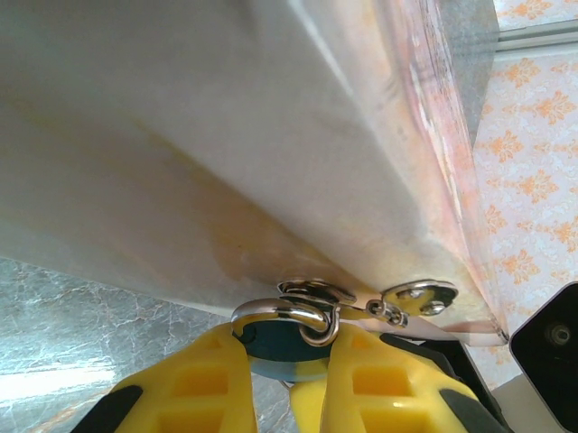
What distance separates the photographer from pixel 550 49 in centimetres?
62.6

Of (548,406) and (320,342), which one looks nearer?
(320,342)

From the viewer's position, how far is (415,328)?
13.5cm

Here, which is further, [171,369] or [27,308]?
[27,308]

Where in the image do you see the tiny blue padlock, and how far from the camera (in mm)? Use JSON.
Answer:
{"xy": [275, 350], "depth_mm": 85}

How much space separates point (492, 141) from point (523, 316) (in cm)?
31.9

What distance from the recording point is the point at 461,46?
1.517 feet

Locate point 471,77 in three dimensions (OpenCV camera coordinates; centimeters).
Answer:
(27.7, -20.8, 52.1)

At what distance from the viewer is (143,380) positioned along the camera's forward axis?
6.6cm

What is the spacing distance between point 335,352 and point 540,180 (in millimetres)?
692

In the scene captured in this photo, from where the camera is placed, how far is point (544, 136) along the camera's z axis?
0.617 meters

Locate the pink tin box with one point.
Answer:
[226, 135]

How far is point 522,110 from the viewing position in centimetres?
64.4

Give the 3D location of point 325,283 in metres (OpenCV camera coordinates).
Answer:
(0.009, 0.015, 0.082)

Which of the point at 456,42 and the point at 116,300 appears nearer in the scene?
the point at 116,300

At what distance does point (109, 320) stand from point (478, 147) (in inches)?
27.96

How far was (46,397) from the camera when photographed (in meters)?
0.149

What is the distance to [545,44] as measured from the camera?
2.049 ft

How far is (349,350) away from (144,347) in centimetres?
14.0
